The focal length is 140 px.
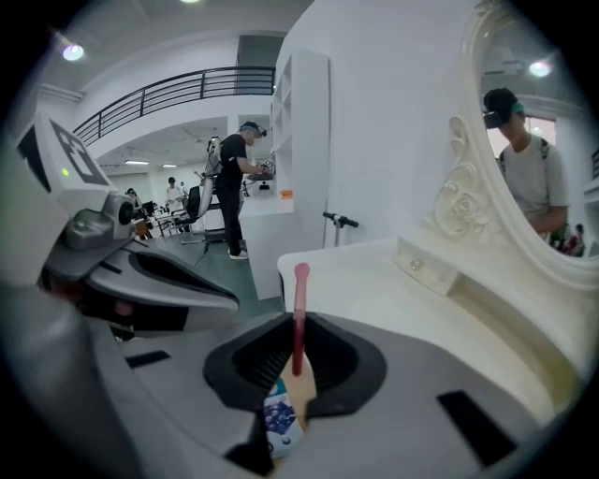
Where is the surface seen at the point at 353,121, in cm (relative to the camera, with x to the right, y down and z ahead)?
(26.2, -60.9, 55.9)

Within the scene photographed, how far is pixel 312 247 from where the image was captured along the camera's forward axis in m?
1.100

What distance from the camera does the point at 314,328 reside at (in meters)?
0.087

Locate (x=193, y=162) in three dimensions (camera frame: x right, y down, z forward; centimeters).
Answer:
(-311.5, -230.9, 317.8)

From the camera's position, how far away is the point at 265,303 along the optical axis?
1.163 m

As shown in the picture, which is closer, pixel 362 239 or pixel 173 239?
pixel 362 239

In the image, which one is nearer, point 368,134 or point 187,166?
point 368,134

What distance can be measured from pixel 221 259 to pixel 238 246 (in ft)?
1.026

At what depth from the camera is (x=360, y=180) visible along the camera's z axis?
0.617 meters

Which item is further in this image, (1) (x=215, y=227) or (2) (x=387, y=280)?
(1) (x=215, y=227)

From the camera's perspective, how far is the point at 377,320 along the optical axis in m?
0.202

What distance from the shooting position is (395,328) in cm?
18.3

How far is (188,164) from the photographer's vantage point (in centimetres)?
315.6

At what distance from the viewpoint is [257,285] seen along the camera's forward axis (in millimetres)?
1117

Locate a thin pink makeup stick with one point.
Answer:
(300, 308)

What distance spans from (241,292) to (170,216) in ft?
7.290

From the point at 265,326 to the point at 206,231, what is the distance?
2.526m

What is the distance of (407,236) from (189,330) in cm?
41.5
